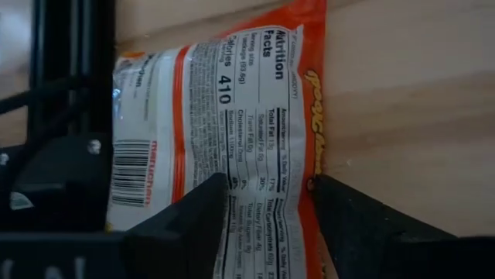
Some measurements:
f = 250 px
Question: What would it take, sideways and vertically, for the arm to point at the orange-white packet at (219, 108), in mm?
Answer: Needs 23 mm left and 32 mm up to point at the orange-white packet at (219, 108).

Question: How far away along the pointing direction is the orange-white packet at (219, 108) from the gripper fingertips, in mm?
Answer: Approx. 11 mm.

